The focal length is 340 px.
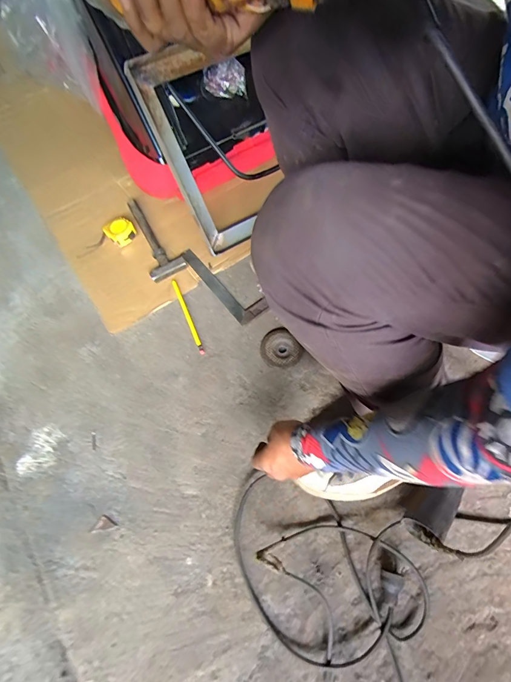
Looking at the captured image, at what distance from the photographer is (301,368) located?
0.65m

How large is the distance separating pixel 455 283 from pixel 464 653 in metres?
0.53

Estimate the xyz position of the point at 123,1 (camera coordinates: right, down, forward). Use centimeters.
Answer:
(-10.6, -27.2, 27.5)

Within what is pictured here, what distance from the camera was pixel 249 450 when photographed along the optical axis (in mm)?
603

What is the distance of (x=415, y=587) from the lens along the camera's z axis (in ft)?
1.64

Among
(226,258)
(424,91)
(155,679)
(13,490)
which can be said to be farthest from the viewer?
(226,258)

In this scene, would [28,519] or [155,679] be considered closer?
[155,679]

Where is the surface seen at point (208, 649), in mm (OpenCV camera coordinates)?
(-67, 438, 487)

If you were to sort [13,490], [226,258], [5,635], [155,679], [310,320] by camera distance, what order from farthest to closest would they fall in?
[226,258] > [13,490] > [5,635] > [155,679] > [310,320]

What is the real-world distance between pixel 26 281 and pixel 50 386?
1.013 feet

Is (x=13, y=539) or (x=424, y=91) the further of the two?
(x=13, y=539)

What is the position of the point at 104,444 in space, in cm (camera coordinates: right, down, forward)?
(-27.7, 18.9, 62.9)

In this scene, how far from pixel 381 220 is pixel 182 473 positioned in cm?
52.4

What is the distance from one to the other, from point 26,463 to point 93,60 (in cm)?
82.0

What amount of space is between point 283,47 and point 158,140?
404mm

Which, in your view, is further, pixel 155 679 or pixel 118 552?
pixel 118 552

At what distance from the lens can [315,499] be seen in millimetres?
561

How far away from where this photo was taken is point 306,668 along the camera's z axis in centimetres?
46.7

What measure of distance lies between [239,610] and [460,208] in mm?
580

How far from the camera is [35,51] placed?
1016 millimetres

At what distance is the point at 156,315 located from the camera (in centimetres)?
73.6

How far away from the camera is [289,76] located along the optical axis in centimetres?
34.6

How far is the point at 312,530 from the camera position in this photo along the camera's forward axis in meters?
0.54
